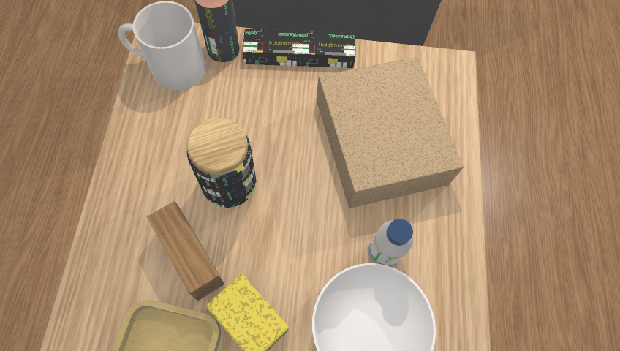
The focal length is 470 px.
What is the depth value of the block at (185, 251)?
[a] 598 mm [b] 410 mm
a
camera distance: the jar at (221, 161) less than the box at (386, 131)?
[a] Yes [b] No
a
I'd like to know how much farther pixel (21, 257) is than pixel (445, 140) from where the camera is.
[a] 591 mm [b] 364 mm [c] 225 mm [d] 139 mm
a
